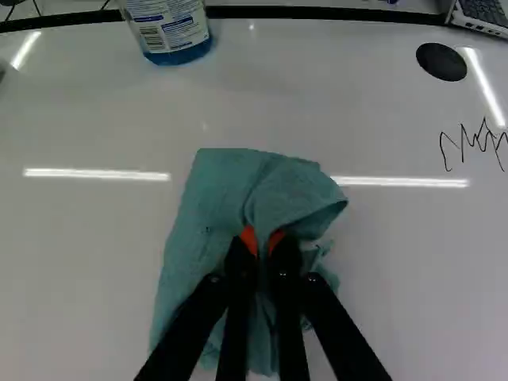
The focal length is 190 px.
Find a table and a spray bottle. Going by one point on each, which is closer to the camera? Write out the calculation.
Table: pixel (87, 262), depth ≈ 20.9 cm
Spray bottle: pixel (176, 30), depth ≈ 25.7 cm
Comparison: 20.9 < 25.7
Closer to the camera: table
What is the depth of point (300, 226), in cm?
14.6
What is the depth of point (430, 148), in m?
0.262
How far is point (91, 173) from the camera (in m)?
0.242
